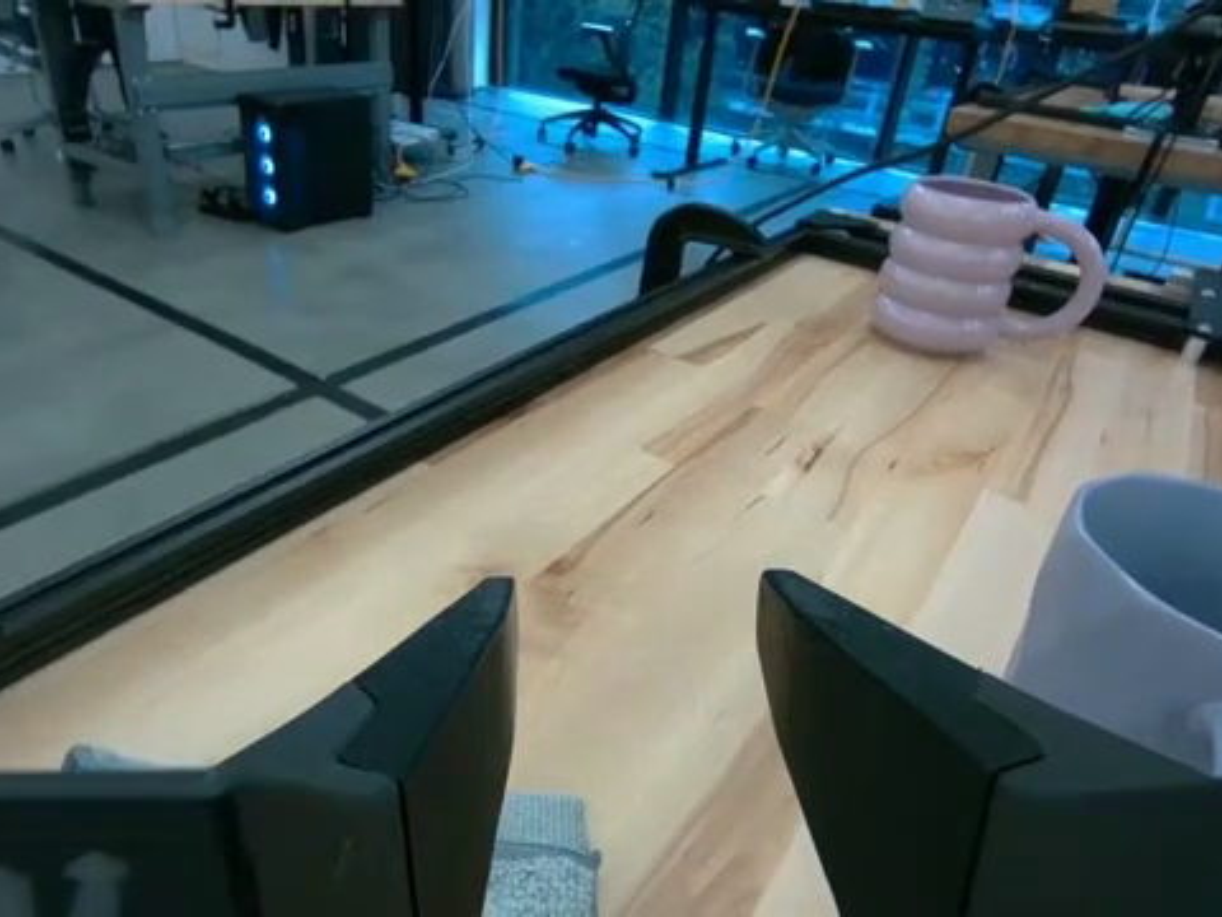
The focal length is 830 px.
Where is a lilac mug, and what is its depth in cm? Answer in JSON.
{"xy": [971, 217], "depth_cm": 52.8}
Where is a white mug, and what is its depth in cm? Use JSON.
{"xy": [1192, 640], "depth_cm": 18.8}
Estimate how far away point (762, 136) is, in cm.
474.6
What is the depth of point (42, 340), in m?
2.344
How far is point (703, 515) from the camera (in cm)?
38.5
